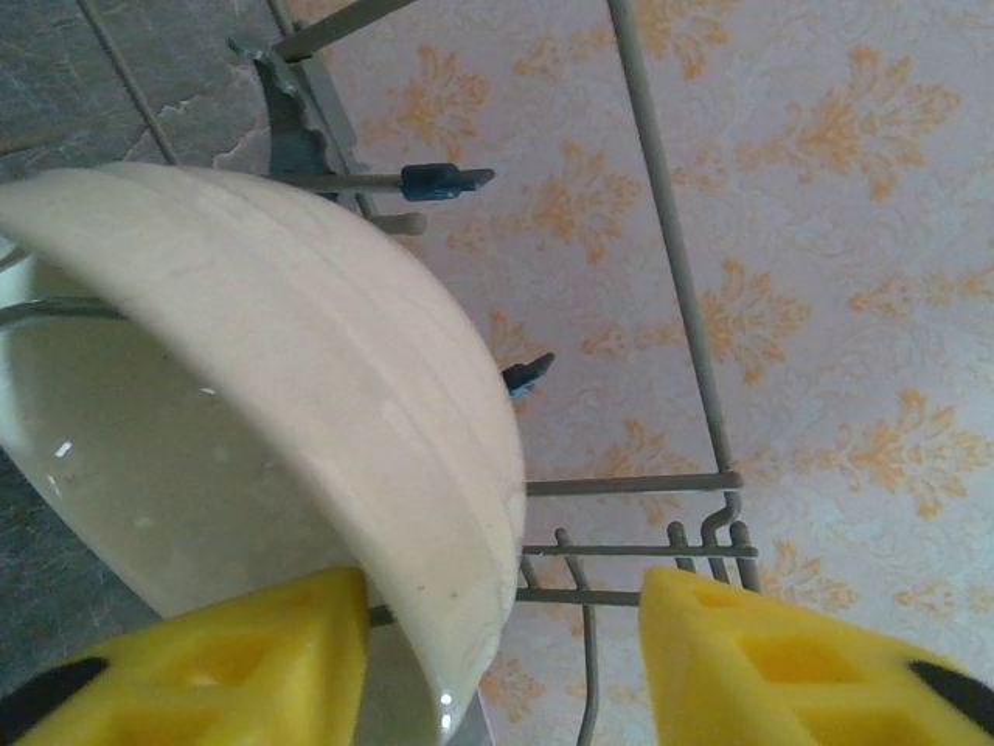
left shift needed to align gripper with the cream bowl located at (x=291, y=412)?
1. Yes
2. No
1. Yes
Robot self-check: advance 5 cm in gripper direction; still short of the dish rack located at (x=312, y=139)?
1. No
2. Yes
2. Yes
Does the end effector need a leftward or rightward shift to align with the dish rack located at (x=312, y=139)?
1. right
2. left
2. left
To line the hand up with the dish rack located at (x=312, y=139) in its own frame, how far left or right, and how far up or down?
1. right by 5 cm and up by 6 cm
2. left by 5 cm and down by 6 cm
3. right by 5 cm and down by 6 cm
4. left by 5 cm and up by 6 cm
4. left by 5 cm and up by 6 cm
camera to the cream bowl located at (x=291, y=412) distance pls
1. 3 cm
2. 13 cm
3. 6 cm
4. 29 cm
3. 6 cm
